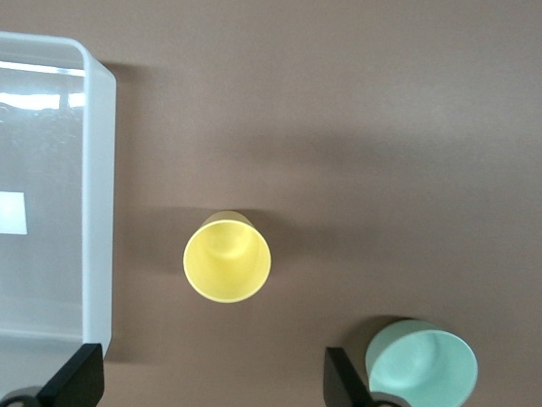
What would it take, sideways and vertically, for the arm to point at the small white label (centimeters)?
Left by 23.5 cm and up by 6.4 cm

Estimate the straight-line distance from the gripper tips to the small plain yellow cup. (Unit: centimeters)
About 25.3 cm

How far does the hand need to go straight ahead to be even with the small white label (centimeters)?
About 23.8 cm

